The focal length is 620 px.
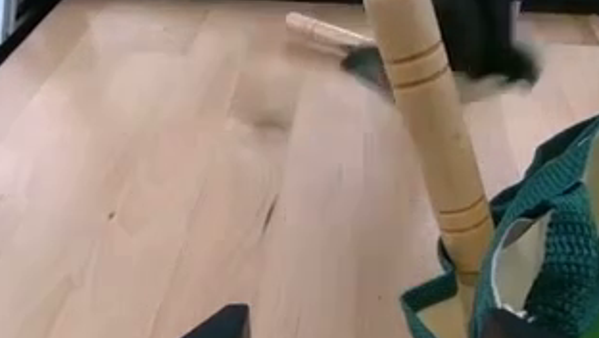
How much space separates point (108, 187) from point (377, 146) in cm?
16.5

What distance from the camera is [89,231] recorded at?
338mm

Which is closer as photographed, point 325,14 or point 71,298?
point 71,298

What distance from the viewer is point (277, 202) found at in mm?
355

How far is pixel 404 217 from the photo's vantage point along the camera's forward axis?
1.128ft

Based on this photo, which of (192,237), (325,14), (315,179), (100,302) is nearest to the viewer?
(100,302)

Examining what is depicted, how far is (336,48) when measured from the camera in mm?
501

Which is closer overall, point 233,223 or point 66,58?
point 233,223

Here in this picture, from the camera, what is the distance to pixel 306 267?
315 millimetres

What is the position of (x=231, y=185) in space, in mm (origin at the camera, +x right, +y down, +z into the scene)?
(-40, 10, 368)

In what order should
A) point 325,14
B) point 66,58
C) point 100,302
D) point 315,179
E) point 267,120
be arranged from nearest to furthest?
point 100,302 < point 315,179 < point 267,120 < point 66,58 < point 325,14

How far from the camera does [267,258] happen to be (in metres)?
0.320

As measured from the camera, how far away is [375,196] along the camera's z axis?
1.177ft

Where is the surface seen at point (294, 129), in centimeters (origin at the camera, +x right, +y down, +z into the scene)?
(-0.3, -2.5, 41.3)

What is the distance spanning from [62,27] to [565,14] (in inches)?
16.96

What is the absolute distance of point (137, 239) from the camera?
333 millimetres

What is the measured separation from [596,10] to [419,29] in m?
0.455

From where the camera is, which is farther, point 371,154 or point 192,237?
point 371,154

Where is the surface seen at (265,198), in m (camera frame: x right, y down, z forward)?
(-0.019, 0.018, 0.358)

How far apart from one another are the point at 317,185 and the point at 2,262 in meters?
0.175

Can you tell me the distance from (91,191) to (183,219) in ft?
0.206

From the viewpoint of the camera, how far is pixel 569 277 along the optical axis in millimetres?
112
